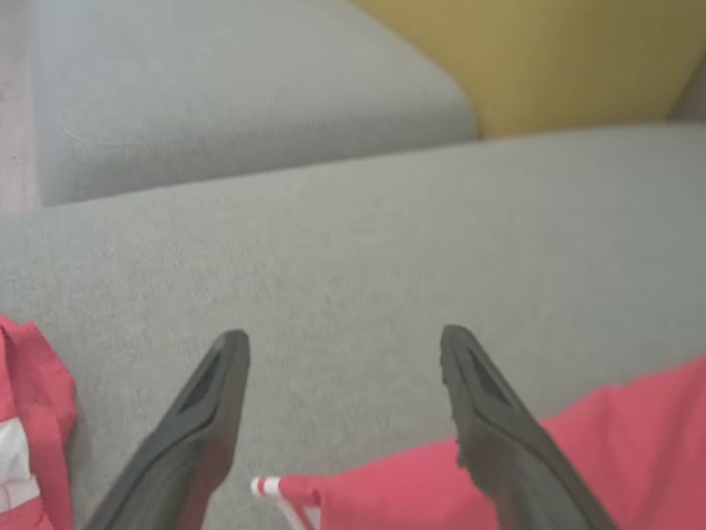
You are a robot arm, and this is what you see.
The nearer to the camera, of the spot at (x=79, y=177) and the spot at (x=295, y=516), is the spot at (x=295, y=516).
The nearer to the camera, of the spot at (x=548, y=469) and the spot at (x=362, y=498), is the spot at (x=548, y=469).
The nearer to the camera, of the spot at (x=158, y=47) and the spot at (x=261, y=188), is the spot at (x=261, y=188).
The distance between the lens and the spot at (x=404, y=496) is 176 mm.
